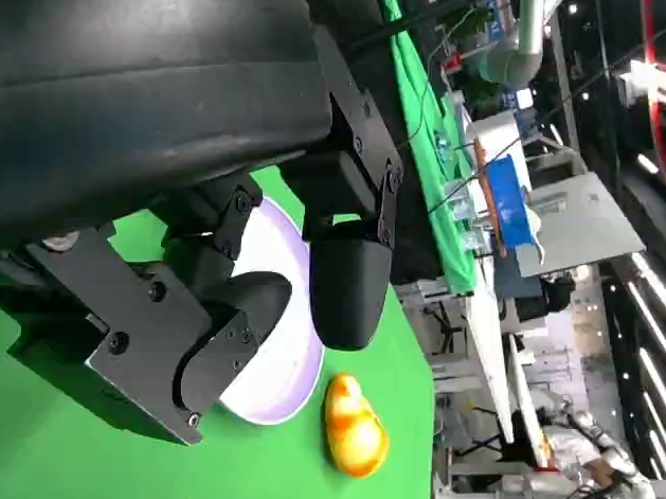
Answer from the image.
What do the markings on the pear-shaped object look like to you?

It is yellow with patchy orange blotches.

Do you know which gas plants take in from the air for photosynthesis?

Carbon dioxide

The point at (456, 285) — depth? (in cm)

104

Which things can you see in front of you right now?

I can see my black gripper, a pale plate or bowl, a yellow-orange pear-shaped object, a green surface and a cluttered workshop behind.

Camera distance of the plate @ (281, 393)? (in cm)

37

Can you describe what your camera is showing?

My black gripper is over a pale round dish on a green surface, with a pear-shaped object beside it and a busy workspace in the background.

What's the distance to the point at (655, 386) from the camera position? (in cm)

360

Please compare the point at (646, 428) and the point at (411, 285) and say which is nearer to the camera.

point at (411, 285)

